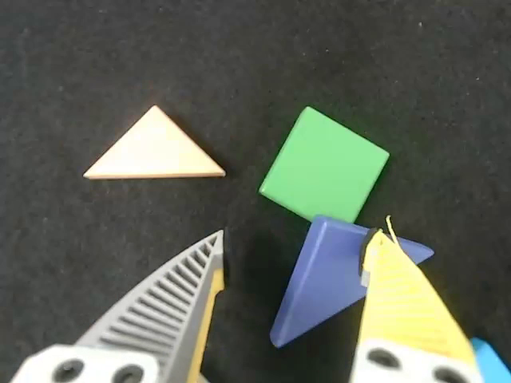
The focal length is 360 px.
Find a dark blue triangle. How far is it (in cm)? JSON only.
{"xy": [318, 282], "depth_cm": 12.1}
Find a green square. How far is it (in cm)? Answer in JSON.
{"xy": [325, 165], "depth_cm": 12.5}
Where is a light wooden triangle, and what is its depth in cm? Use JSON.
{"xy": [154, 151], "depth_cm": 12.7}
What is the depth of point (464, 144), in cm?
13.0
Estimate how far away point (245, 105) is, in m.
0.134
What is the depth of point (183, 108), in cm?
13.5
